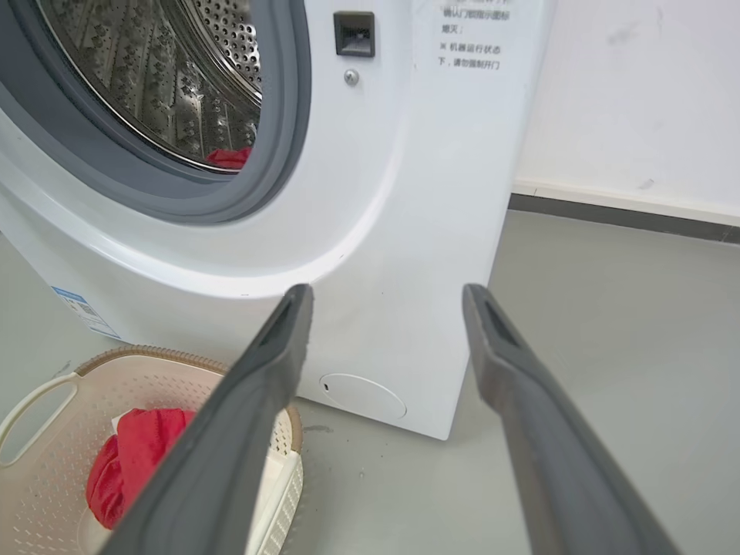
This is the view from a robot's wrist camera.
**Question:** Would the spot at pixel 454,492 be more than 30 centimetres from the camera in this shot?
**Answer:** Yep

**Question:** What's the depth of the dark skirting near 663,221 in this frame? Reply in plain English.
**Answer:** In camera coordinates, the dark skirting near 663,221 has a depth of 78 centimetres.

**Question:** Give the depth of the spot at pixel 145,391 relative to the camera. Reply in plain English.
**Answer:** The image puts the spot at pixel 145,391 at a depth of 52 centimetres.

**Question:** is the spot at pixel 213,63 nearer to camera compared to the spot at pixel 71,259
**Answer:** Nope

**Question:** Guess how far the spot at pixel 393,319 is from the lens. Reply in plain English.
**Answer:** Along the camera's viewing axis, the spot at pixel 393,319 is 34 centimetres out.

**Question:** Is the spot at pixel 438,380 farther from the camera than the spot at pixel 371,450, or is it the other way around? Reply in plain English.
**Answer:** Measured from the camera, the farther of the spot at pixel 438,380 and the spot at pixel 371,450 is the spot at pixel 371,450.

